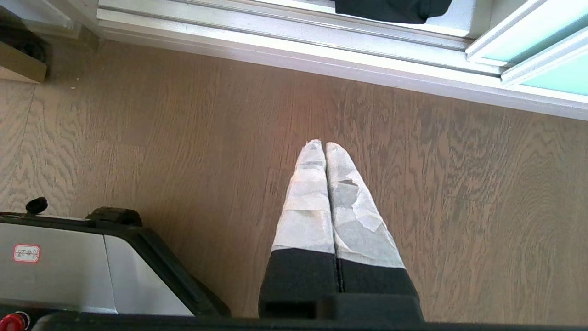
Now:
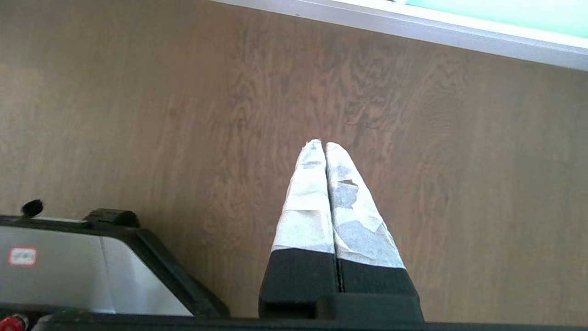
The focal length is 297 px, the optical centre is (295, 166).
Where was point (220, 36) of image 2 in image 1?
[318, 108]
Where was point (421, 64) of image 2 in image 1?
[518, 133]
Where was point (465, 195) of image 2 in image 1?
[567, 267]
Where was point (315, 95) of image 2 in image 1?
[414, 167]
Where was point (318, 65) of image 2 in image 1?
[416, 137]
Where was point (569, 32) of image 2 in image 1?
out of view
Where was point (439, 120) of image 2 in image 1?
[538, 190]
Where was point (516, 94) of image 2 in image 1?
out of view
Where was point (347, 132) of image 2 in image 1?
[447, 205]
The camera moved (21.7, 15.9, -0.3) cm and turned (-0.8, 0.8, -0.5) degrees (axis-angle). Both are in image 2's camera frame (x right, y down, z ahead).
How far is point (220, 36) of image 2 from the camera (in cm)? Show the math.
Match in image 1: (318, 108)
Lens distortion: small
With the camera's turn undone = (318, 108) rotated by (0.8, -0.8, 0.5) degrees = (314, 104)
Disparity in x = 314 - 220 = 94 px
Pixels from centre = 314 - 295 = 19 px
Depth = (focal length * move right - pixels from centre * move ahead) / disparity = (297 * 21.7 - 19 * (-0.3)) / 94 = (6444.9 - (-5.7)) / 94 = 6450.6 / 94 = 68.6 cm
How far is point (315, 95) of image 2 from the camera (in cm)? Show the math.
Match in image 1: (414, 167)
Lens distortion: small
With the camera's turn undone = (414, 167) rotated by (0.8, -0.8, 0.5) degrees = (409, 164)
Disparity in x = 409 - 315 = 94 px
Pixels from centre = 409 - 295 = 114 px
Depth = (focal length * move right - pixels from centre * move ahead) / disparity = (297 * 21.7 - 114 * (-0.3)) / 94 = (6444.9 - (-34.2)) / 94 = 6479.1 / 94 = 68.9 cm
